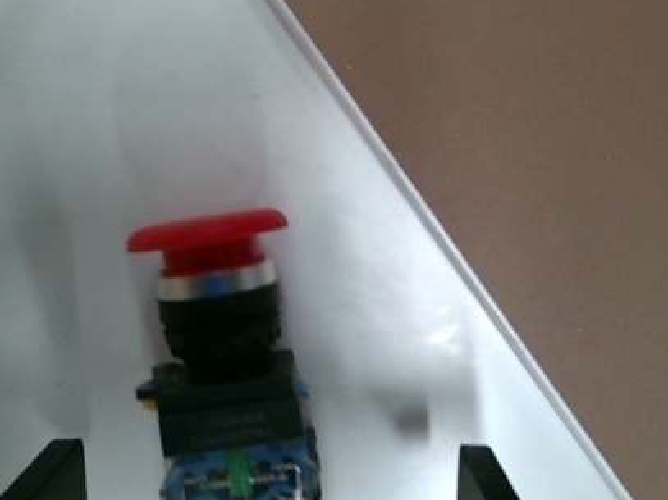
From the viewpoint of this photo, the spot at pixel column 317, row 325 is 17.9 cm away.
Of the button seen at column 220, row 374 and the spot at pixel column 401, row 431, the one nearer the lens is the button seen at column 220, row 374.
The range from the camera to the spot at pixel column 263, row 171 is 17.7 cm.
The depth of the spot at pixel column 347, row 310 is 17.9 cm.
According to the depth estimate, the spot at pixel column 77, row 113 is 17.5 cm from the camera.
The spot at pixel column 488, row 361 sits 18.2 cm from the camera.
